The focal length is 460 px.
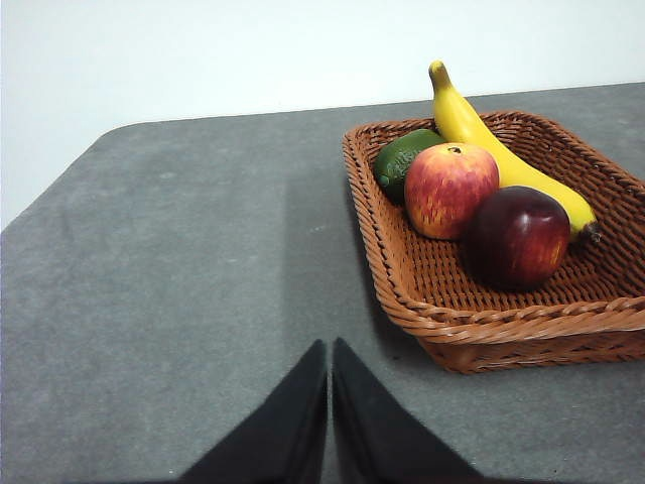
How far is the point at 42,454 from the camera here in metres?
0.232

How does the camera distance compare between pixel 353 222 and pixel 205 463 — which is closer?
pixel 205 463

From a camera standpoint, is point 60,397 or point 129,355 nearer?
point 60,397

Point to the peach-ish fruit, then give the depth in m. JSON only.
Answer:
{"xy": [450, 190], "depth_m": 0.321}

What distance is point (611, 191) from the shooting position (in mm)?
324

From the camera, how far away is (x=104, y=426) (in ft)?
0.802

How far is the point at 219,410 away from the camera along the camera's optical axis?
0.249m

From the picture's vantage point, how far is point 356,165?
1.199 ft

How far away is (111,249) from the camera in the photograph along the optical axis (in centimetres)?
39.4

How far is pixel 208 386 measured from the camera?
0.862 feet

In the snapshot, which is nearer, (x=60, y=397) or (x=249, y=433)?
(x=249, y=433)

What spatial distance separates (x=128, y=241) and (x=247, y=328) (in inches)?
6.63

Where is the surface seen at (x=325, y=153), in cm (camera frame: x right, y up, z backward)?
(-0.6, 10.8, -55.5)

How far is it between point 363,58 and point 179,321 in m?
0.512

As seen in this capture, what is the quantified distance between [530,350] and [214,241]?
26.4 cm

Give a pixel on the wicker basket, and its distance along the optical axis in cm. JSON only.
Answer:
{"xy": [474, 317], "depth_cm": 21.0}

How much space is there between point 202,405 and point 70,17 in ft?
1.955

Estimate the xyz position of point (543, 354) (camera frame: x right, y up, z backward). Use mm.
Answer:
(113, -59, -243)

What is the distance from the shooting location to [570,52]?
2.311 ft
